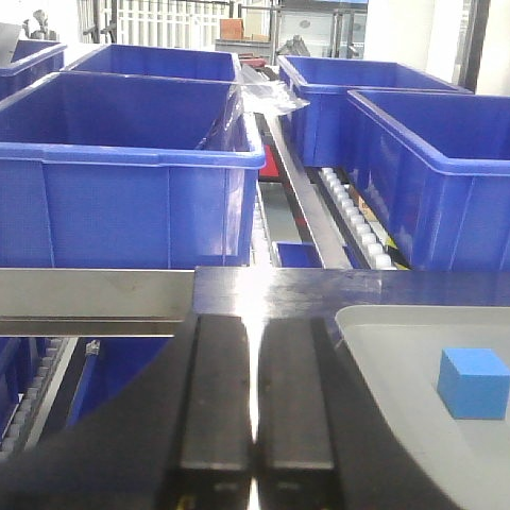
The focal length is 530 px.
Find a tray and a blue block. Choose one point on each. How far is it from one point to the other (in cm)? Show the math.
Tray: pixel (391, 351), depth ≈ 43.4 cm
Blue block: pixel (474, 383), depth ≈ 34.8 cm
Offset across the image ≈ 3.0 cm
Depth offset = 43.4 − 34.8 = 8.6 cm
Distance = √(offset across the image² + depth offset²) = √(3.0² + 8.6²) = 9.1 cm
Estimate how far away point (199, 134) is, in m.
0.976
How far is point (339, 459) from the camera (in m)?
0.073
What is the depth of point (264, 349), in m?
0.104
